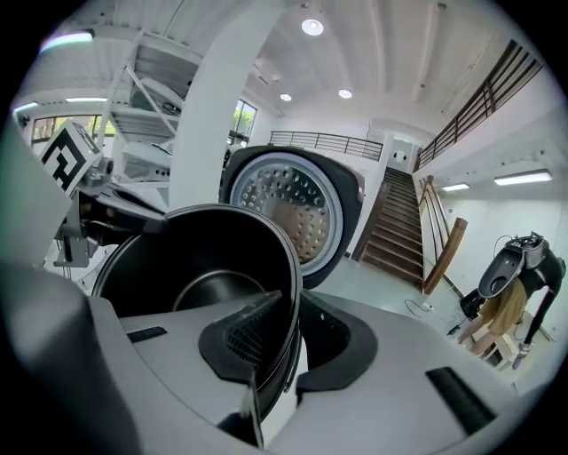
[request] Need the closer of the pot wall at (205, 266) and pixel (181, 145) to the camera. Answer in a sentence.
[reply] Comparing how far the pot wall at (205, 266) and pixel (181, 145) are from the camera, the nearer is the pot wall at (205, 266).
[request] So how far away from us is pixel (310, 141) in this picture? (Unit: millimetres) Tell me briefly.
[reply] The camera sees pixel (310, 141) at a depth of 5412 mm.
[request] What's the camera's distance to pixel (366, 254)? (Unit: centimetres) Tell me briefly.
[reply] The depth of pixel (366, 254) is 206.0 cm.
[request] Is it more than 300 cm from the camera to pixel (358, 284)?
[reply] Nope.
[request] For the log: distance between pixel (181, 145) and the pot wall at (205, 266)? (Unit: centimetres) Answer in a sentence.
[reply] The direct distance between pixel (181, 145) and the pot wall at (205, 266) works out to 71.1 cm.
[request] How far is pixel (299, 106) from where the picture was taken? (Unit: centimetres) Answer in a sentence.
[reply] In this image, the depth of pixel (299, 106) is roughly 486.8 cm.
